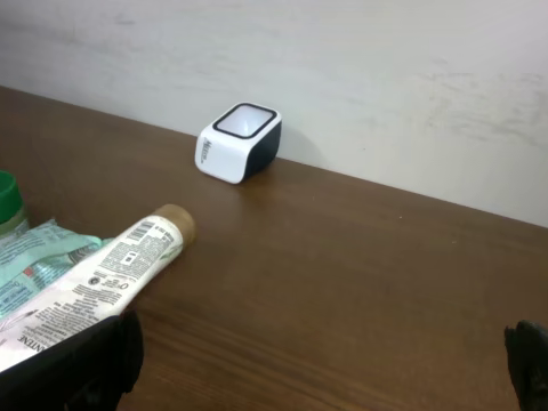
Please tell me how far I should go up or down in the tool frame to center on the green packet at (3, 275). 8.9 centimetres down
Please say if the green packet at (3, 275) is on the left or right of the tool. Left
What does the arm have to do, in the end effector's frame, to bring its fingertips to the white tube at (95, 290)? 17.0 centimetres to the left; 10.6 centimetres down; 15.6 centimetres forward
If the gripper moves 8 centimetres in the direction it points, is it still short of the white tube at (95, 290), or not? Yes
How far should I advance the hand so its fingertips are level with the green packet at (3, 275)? 15.0 centimetres
